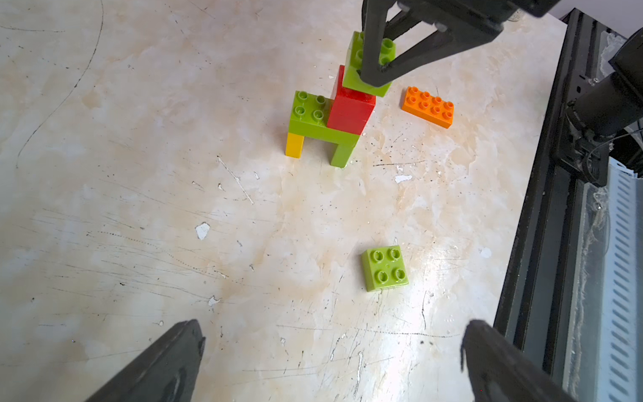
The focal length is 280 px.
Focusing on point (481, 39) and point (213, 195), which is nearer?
point (481, 39)

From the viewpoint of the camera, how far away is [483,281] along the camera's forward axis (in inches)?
11.01

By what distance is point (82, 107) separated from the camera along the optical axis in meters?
0.267

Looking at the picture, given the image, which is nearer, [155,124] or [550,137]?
[155,124]

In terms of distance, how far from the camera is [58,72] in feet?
0.904

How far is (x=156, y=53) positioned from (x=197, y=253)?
0.720ft

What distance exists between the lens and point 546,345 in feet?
0.877

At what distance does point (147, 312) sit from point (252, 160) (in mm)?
144

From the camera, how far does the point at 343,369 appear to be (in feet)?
0.759

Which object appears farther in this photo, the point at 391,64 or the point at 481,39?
the point at 391,64

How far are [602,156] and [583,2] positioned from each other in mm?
395

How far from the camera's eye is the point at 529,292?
28.5 cm

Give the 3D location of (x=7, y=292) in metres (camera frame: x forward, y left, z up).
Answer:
(0.209, 0.221, -0.059)

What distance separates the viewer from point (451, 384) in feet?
0.793

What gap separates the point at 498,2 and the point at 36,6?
44.6cm

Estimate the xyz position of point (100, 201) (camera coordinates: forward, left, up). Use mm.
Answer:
(242, 185, 1)

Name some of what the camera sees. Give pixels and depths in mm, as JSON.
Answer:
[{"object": "loose green brick", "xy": [385, 268], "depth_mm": 246}, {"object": "long orange brick", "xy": [428, 106], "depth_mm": 335}, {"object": "black rail", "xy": [533, 242], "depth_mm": 308}]

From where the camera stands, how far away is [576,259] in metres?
0.304
